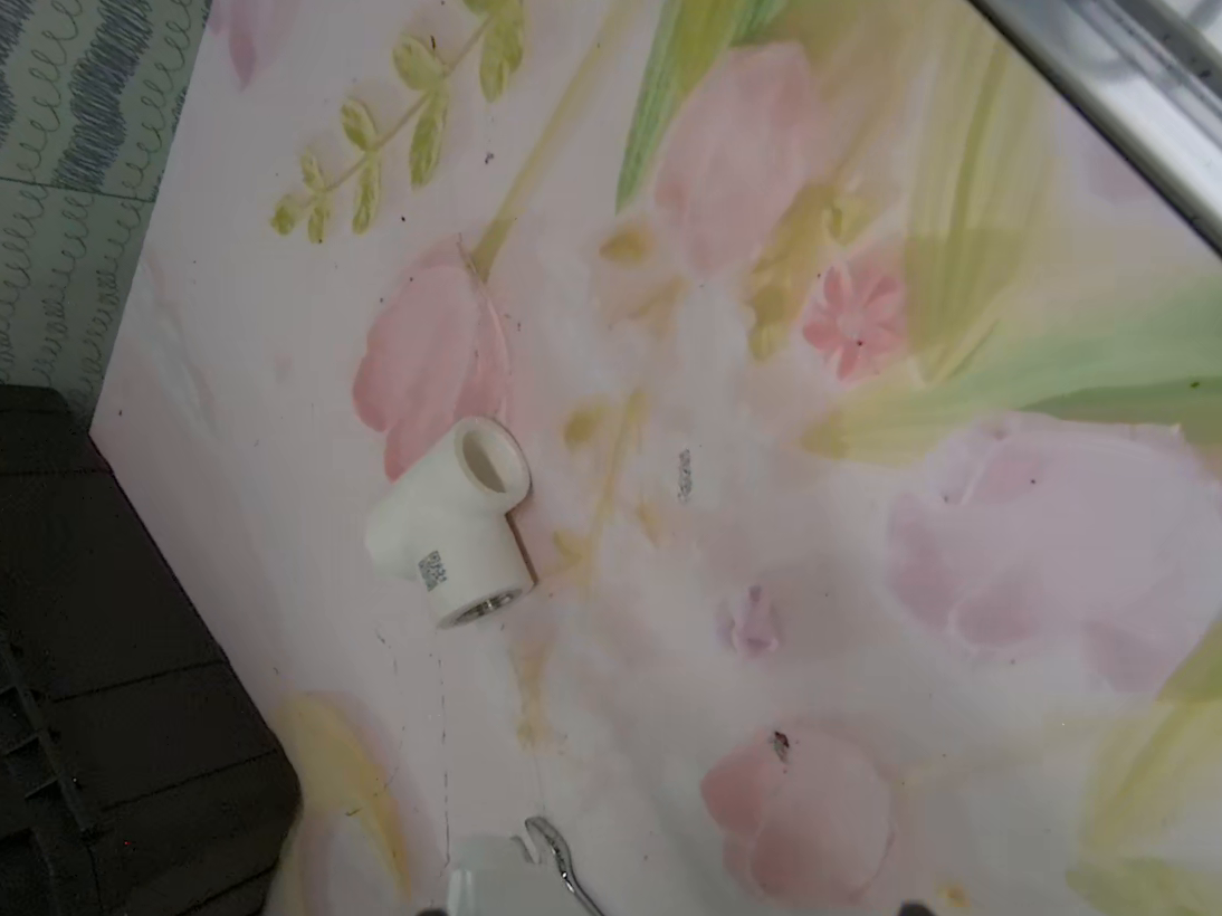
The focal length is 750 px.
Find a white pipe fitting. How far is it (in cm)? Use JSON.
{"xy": [436, 528], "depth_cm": 26.4}
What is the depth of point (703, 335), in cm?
23.3
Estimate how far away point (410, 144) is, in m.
0.30
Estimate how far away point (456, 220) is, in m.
0.29
